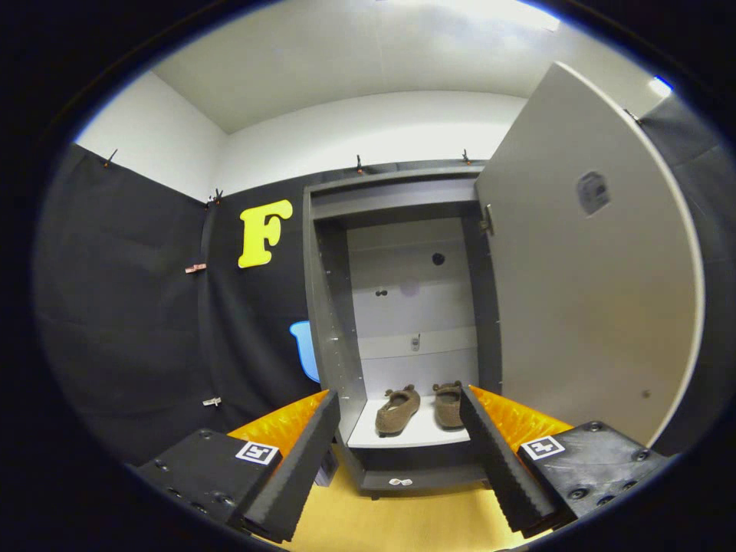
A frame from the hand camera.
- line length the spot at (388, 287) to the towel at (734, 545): can't see any towel
- distance the spot at (310, 262) to the grey shoe cabinet at (326, 307): 113 mm
- the cabinet door at (586, 307) depth value: 187 mm
